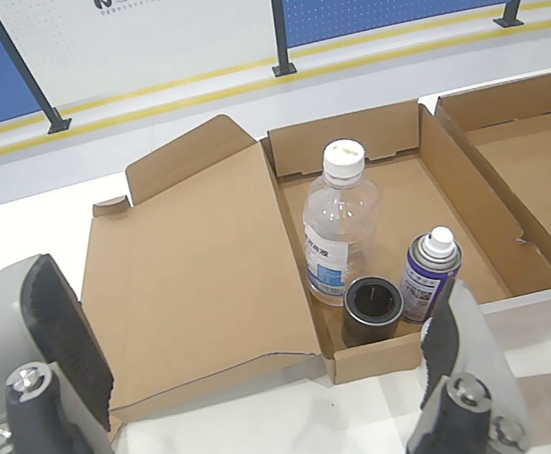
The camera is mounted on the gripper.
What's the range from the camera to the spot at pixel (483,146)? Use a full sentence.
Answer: From the viewpoint of this photo, the spot at pixel (483,146) is 54.7 centimetres away.
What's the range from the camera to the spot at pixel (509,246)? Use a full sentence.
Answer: From the viewpoint of this photo, the spot at pixel (509,246) is 39.0 centimetres away.
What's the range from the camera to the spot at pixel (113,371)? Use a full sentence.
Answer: From the viewpoint of this photo, the spot at pixel (113,371) is 37.5 centimetres away.
